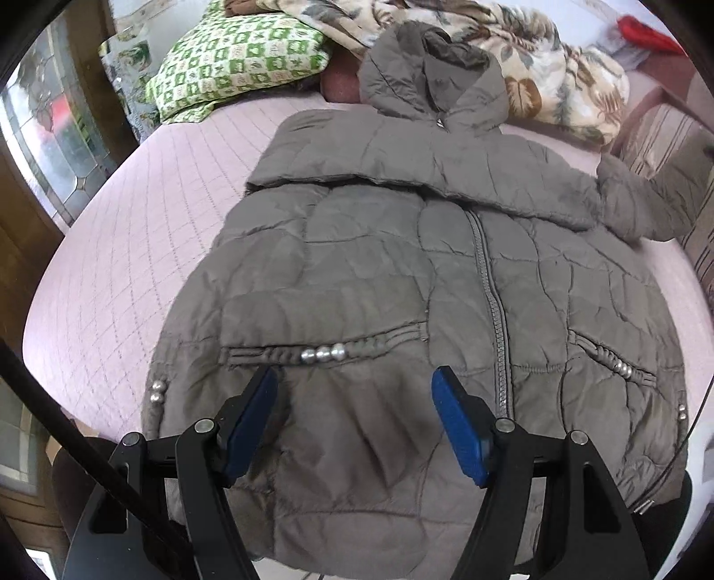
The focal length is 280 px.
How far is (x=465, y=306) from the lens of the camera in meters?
0.163

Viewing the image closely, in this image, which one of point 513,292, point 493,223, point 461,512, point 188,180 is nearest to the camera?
point 461,512

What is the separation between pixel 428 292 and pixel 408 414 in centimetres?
7.6

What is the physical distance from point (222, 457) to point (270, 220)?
18.7 centimetres

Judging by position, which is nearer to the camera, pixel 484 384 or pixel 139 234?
pixel 484 384

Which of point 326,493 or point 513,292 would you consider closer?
point 326,493

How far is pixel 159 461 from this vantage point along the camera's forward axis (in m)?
0.056

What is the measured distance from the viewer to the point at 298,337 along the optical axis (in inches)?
6.06

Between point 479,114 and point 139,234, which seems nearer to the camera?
point 139,234

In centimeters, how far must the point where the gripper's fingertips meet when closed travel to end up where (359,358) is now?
1.8

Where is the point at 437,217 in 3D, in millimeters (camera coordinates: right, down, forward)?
(69, -67, 218)

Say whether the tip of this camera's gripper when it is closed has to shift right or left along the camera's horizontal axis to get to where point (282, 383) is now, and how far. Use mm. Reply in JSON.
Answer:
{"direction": "left", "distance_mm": 40}

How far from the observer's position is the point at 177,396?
13.2 cm

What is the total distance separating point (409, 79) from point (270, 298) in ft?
1.413

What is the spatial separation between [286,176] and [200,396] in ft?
0.695

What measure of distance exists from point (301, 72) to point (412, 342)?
605 millimetres

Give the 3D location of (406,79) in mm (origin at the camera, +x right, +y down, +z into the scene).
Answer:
(84, -363, 344)

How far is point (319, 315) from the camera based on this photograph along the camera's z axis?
161 millimetres

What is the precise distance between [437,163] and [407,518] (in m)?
0.280

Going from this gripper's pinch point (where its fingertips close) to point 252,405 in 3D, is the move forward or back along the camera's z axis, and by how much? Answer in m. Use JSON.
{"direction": "back", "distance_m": 0.047}

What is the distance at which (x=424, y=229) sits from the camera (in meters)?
0.206

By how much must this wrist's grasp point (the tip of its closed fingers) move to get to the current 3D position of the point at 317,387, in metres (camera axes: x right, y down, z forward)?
(-0.020, 0.013, 0.011)

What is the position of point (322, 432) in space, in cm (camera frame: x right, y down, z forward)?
(-1.7, 6.9, 12.8)

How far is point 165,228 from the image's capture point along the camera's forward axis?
0.275m

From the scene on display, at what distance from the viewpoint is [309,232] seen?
0.666ft

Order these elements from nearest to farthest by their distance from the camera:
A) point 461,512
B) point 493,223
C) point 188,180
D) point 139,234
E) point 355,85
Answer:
point 461,512 → point 493,223 → point 139,234 → point 188,180 → point 355,85

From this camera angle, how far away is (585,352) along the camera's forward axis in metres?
0.137
